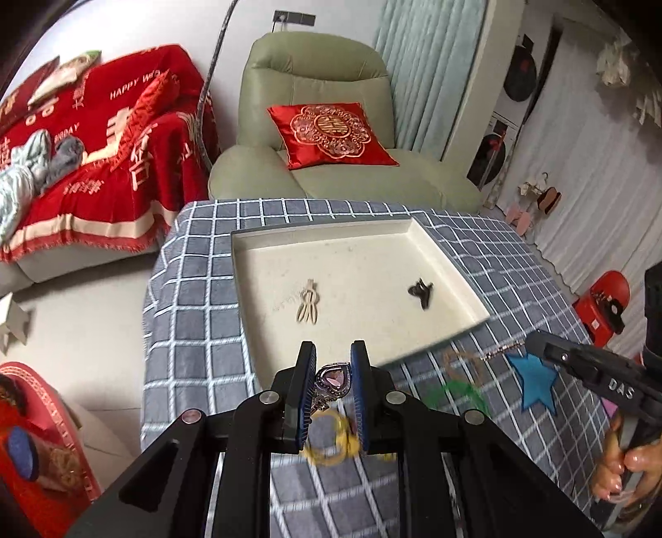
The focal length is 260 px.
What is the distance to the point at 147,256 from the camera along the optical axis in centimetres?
93.9

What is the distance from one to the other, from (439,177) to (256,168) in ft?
2.207

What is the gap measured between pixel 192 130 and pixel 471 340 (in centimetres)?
88.4

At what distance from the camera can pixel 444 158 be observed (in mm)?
1140

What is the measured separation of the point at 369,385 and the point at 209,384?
0.185 metres

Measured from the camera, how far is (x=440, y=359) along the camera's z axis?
0.874 feet

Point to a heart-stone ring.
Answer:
(332, 379)

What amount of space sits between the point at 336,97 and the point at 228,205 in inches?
36.45

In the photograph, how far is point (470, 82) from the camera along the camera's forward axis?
0.811 m

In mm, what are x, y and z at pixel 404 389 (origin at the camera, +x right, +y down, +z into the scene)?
(70, 107, 235)

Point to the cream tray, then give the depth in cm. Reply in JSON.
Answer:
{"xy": [449, 265], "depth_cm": 34.6}

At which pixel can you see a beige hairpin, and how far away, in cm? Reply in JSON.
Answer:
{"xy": [307, 306], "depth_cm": 27.7}

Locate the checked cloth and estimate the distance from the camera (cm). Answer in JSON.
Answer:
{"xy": [199, 364], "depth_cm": 21.4}

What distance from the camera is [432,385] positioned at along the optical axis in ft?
0.795

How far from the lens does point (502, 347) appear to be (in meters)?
0.292

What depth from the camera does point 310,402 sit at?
8.8 cm

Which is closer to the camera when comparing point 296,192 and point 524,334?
point 524,334

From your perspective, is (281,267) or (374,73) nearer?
(281,267)

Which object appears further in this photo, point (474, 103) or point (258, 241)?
point (474, 103)

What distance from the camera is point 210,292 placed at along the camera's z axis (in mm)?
271

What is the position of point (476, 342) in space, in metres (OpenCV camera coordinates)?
(0.186, 0.078, 0.289)
